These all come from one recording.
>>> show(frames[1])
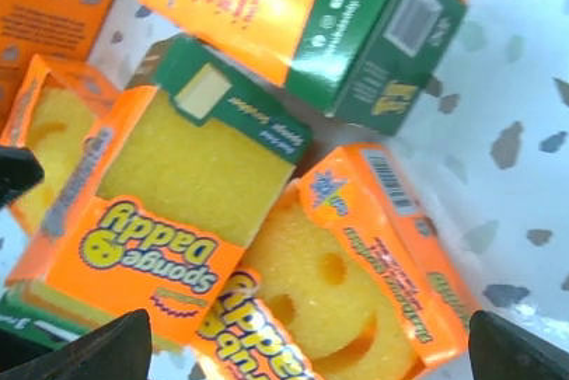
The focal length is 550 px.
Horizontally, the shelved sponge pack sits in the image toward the left.
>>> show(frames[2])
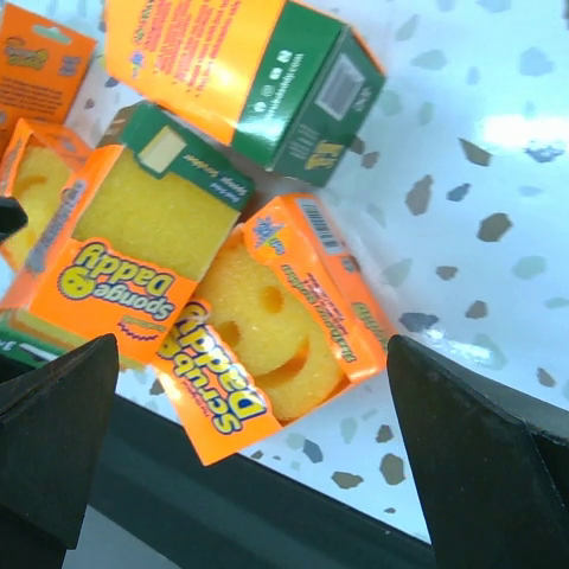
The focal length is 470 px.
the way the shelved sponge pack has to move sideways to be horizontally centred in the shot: right.
